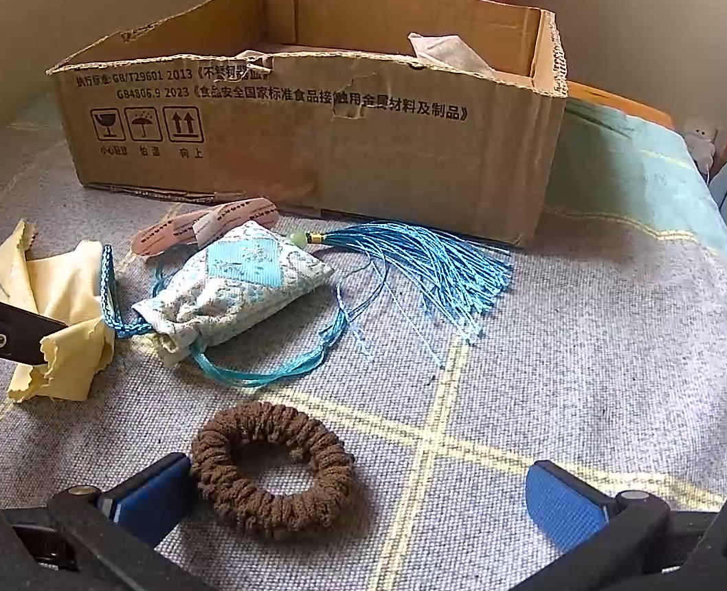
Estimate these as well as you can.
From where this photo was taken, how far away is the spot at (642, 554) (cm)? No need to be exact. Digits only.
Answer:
7
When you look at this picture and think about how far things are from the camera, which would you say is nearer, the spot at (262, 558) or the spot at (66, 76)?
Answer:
spot at (262, 558)
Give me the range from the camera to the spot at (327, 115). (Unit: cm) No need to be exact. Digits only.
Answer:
20
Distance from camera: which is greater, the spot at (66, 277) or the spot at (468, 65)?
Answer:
spot at (468, 65)
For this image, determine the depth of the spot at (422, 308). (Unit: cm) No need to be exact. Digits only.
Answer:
20
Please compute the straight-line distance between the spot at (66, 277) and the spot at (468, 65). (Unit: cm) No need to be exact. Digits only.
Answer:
26
